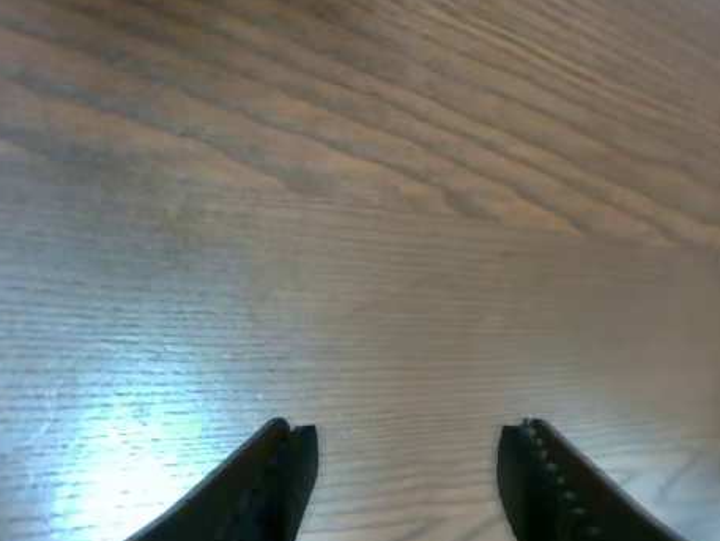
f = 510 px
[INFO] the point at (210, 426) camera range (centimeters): 22.8
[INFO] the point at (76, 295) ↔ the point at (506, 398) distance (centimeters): 23.0
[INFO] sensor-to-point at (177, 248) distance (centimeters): 20.6
